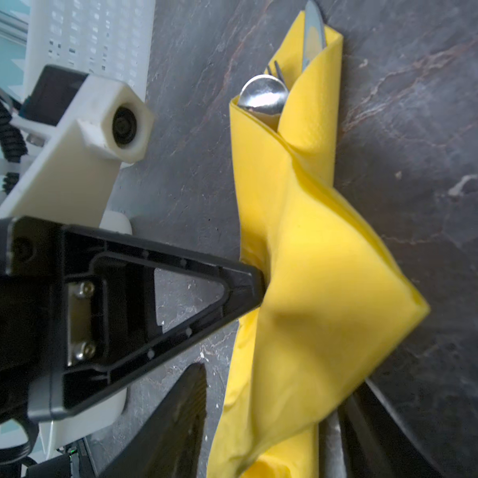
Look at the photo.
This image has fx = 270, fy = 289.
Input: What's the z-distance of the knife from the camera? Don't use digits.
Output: Thirteen centimetres.
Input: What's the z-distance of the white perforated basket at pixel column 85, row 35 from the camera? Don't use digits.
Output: Twenty-five centimetres.
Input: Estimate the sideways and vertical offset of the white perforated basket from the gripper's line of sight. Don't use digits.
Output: Left: seventeen centimetres and up: thirteen centimetres.
